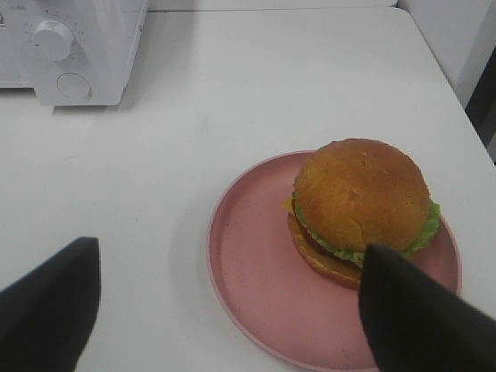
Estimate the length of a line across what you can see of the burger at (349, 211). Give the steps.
True span ≈ 11.7 cm
Edges: (294, 244), (420, 171)
Span in pixels = √((420 - 294)² + (244 - 171)²) = 146 px
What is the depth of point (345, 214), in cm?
32.4
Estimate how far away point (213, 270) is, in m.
0.365
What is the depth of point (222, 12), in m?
0.693
